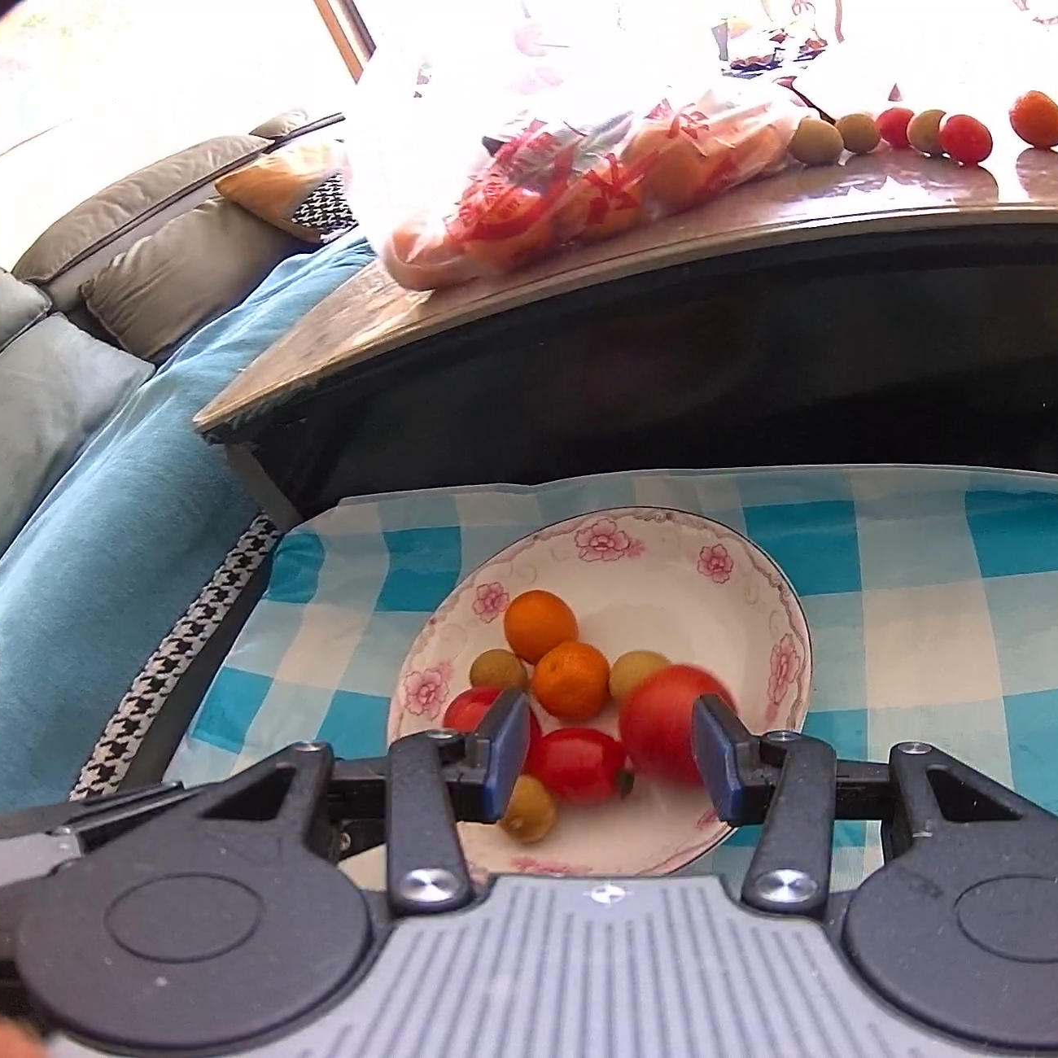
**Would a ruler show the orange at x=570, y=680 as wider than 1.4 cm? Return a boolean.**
True

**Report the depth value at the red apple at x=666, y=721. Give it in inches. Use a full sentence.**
The distance from the camera to the red apple at x=666, y=721 is 8.0 in.

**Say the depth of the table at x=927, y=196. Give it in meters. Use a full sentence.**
The table at x=927, y=196 lies at roughly 0.182 m from the camera.

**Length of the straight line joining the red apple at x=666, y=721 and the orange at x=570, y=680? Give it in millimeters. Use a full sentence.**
Taking depth into account, the red apple at x=666, y=721 and the orange at x=570, y=680 are 54 mm apart.

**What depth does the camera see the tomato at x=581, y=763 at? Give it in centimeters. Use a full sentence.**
Relative to the camera, the tomato at x=581, y=763 sits at a depth of 21.7 cm.

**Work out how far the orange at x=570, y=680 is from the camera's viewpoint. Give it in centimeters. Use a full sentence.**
Along the camera's viewing axis, the orange at x=570, y=680 is 24.3 cm out.

